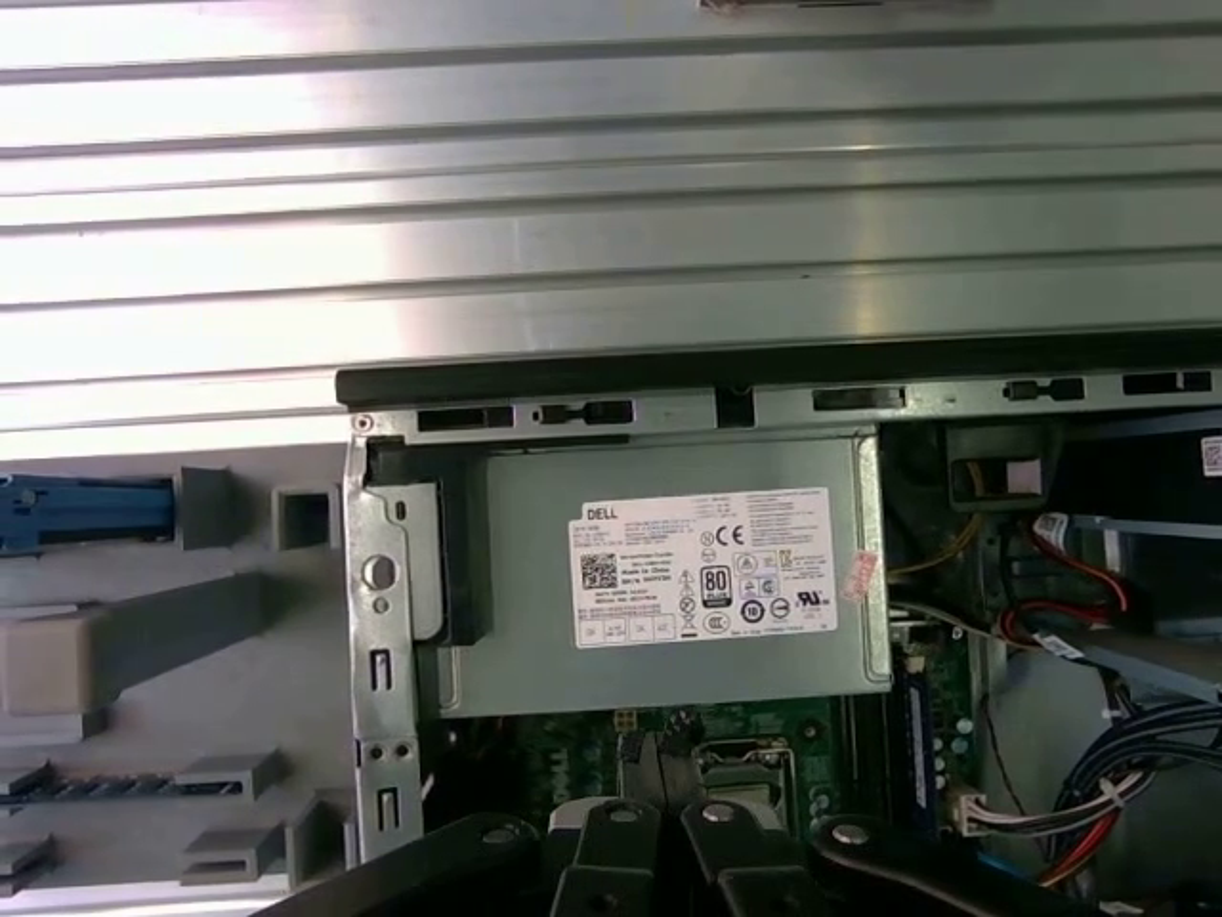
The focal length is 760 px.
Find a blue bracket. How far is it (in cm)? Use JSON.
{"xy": [44, 511], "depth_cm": 25.5}
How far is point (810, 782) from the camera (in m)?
0.359
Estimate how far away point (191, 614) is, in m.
0.302
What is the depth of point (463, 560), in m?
0.211
